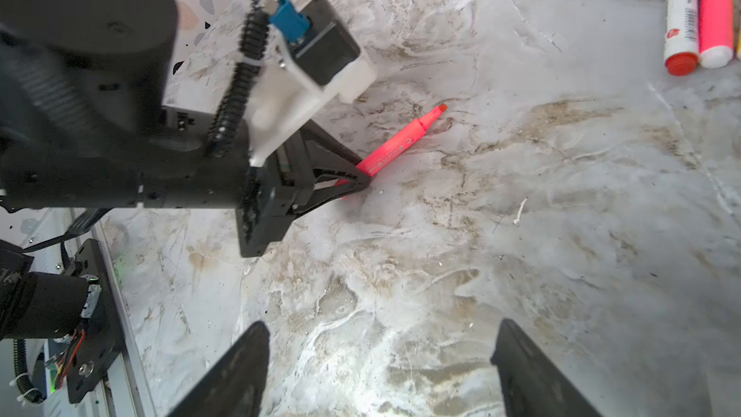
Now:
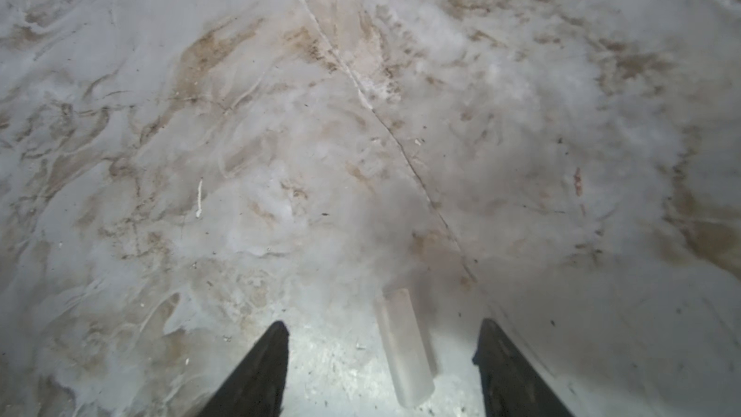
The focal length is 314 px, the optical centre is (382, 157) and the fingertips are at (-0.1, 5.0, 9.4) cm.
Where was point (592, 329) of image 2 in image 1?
out of view
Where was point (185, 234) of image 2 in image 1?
[498, 230]
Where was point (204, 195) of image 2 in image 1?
[526, 210]
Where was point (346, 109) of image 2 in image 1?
[700, 203]
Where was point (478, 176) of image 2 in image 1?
out of view
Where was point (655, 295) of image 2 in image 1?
out of view
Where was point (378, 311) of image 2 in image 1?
[701, 382]
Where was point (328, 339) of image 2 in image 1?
[631, 379]
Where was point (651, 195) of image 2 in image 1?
out of view
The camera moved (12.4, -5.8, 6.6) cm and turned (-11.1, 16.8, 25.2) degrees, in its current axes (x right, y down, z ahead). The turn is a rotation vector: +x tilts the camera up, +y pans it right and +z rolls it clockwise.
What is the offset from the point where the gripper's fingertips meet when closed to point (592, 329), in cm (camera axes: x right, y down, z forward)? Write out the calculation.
Same point in image 1: out of view, so can't triangulate
Depth by eye ≈ 11.2 cm
Right of the camera ≈ 7.5 cm
Down from the camera ≈ 5.7 cm
From the fingertips = (right, down, depth) - fingertips = (7.5, 5.7, 11.2) - (-0.1, 5.0, 9.4) = (7.6, 0.7, 1.8) cm
Is that point where the fingertips would close? no
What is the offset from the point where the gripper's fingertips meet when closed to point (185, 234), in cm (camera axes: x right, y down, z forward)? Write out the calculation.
Same point in image 1: (498, 230)
Lens distortion: small
Corrected for the turn = (498, 230) rotated by (11.1, -16.8, -25.2) degrees = (408, 134)
Parallax in x = 408 - 185 = 223 px
Pixels from centre = 408 - 382 = 26 px
Depth = (focal length · move right - pixels from centre · move ahead) / parallax = (314 · 12.4 - 26 · 6.6) / 223 = (3893.6 - 171.6) / 223 = 3722 / 223 = 16.7 cm
Right of the camera ≈ -10.5 cm
Down from the camera ≈ 3.8 cm
From the fingertips = (right, down, depth) - fingertips = (-10.5, 3.8, 16.7) - (-0.1, 5.0, 9.4) = (-10.4, -1.2, 7.3) cm
Is that point where the fingertips would close? no
